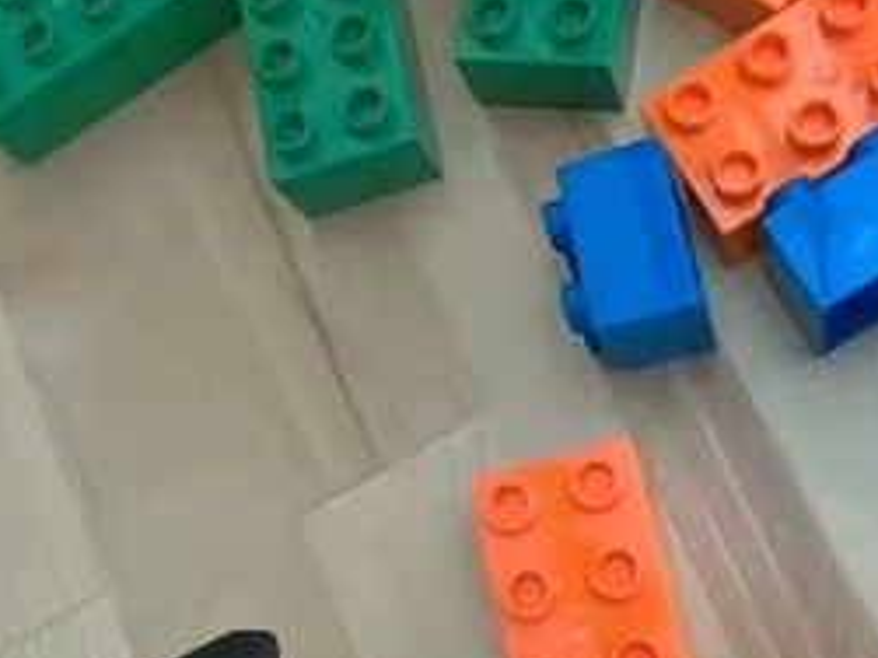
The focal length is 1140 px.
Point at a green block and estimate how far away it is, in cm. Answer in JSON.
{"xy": [344, 117], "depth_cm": 22.1}
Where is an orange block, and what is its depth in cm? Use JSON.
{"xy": [564, 509], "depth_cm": 20.4}
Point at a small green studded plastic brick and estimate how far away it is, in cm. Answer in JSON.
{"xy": [89, 19], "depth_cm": 24.2}
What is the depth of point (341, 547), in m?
0.23
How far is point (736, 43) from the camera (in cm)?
20.8
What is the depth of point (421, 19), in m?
0.25
